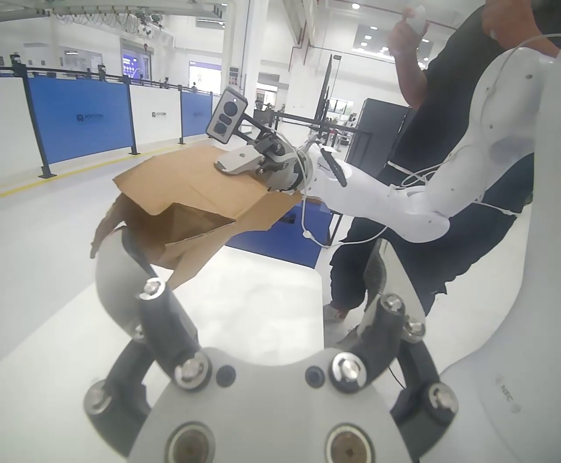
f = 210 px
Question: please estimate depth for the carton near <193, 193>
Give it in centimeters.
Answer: 15.1 cm

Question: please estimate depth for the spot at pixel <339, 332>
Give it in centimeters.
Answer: 128.8 cm

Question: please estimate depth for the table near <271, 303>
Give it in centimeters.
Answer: 56.9 cm

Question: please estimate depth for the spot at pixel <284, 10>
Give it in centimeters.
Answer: 553.9 cm

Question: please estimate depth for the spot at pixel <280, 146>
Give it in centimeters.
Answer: 23.6 cm

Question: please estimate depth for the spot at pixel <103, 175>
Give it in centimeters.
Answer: 269.3 cm

